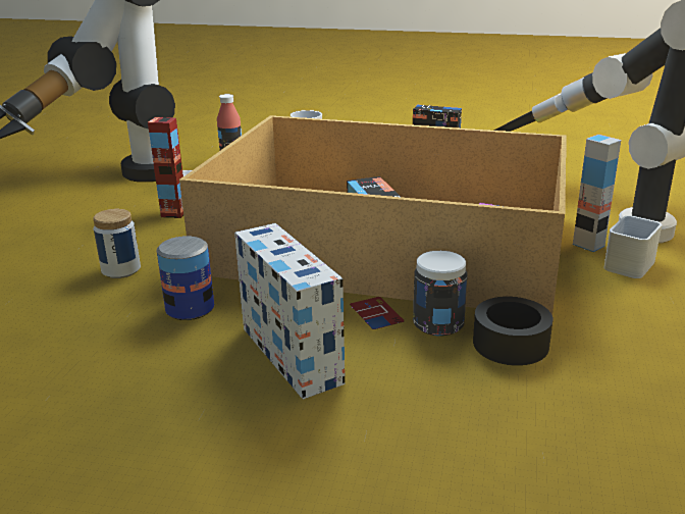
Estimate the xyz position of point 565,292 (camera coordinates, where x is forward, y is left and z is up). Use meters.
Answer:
(1.158, -0.362, -0.057)

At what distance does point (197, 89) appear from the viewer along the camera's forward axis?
8.135ft

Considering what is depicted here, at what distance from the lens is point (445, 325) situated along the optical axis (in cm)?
103.5

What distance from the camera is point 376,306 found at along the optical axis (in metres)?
1.129

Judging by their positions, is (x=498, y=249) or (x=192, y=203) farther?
(x=192, y=203)

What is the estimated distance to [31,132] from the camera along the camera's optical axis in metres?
1.463

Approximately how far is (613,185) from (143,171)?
1.004 metres

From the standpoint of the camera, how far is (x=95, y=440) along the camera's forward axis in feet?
2.835

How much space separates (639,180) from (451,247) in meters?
0.460

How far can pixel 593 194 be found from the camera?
49.25 inches

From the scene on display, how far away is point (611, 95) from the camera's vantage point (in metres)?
1.371

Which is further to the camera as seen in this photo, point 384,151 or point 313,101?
point 313,101

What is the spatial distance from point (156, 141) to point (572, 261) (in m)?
0.806

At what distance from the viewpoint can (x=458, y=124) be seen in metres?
1.569

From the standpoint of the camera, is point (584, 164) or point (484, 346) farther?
point (584, 164)

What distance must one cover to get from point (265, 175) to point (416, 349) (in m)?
0.624

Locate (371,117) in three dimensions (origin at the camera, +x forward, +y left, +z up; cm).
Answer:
(212.7, -8.6, 41.0)
